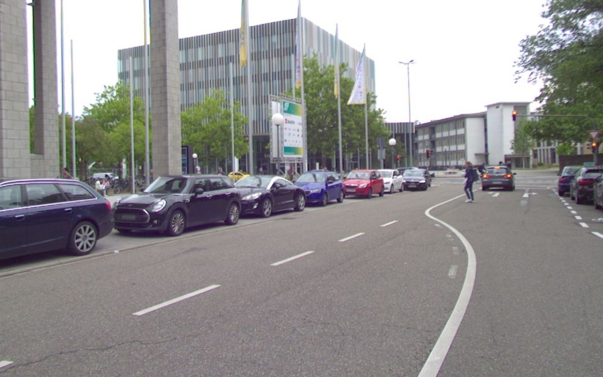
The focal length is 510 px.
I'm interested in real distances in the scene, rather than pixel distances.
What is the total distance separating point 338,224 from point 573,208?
9.42 metres

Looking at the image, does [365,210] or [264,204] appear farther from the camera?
[365,210]

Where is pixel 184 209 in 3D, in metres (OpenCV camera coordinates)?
(-2.90, 0.50, 12.48)

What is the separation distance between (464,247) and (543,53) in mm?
25930

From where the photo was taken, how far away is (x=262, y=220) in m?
16.6

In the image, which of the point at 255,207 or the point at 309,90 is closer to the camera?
the point at 255,207

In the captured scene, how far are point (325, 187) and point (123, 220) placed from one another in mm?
11601

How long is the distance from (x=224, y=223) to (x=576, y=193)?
14402 mm

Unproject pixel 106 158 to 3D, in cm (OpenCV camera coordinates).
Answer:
(-1512, -223, 3846)

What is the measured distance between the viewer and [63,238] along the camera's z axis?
914 centimetres

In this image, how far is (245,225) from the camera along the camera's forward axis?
15.2 meters

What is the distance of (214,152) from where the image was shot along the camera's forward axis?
5381 cm

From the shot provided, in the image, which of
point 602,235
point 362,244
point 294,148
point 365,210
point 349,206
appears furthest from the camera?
point 294,148

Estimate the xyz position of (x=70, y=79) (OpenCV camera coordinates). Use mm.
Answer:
(-14918, -6836, 31650)

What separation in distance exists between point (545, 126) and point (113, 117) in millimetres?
55459

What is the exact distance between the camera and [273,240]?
11.3 m

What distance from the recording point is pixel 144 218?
11.5 meters

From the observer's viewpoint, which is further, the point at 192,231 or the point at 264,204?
the point at 264,204

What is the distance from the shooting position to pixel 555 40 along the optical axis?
107 ft

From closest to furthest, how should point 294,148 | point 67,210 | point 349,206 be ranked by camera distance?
point 67,210
point 349,206
point 294,148

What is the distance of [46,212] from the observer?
872cm

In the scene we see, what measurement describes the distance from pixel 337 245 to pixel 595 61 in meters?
23.6

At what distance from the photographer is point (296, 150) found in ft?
95.0
